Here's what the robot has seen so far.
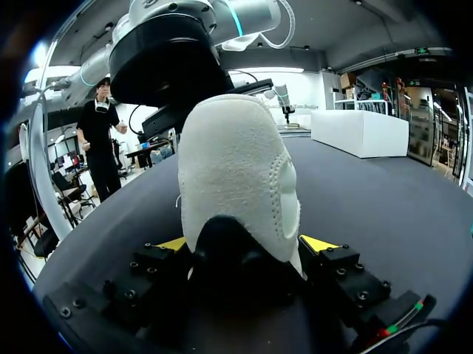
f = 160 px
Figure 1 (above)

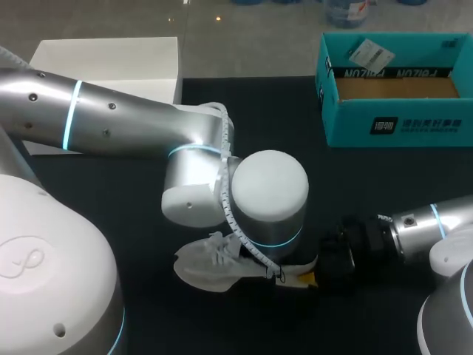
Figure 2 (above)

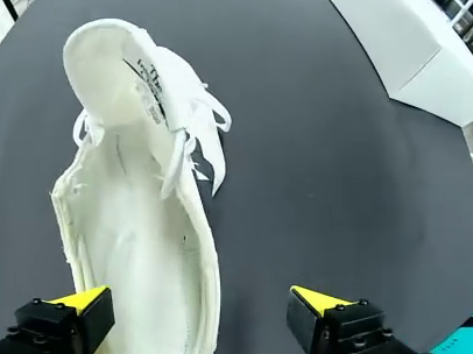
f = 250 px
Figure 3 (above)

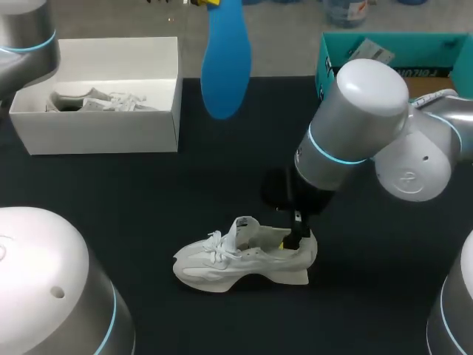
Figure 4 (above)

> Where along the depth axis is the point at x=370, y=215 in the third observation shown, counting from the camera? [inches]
Roughly 9.6 inches from the viewpoint.
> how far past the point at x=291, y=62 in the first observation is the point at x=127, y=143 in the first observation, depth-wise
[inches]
The point at x=127, y=143 in the first observation sits 27.8 inches further back.
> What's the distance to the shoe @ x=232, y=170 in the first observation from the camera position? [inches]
Close to 2.8 inches.
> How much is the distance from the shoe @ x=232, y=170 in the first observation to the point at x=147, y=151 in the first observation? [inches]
About 73.1 inches, straight-line.
